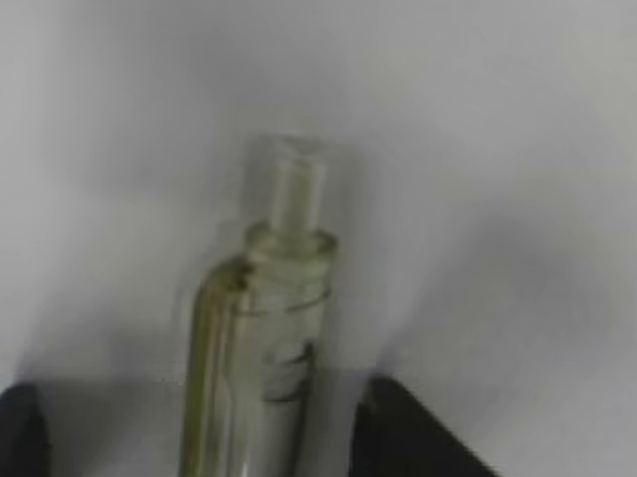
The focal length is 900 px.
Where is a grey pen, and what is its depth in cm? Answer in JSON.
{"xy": [259, 309], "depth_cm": 10.3}
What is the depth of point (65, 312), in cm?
11.3
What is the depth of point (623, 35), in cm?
10.0
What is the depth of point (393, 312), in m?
0.112
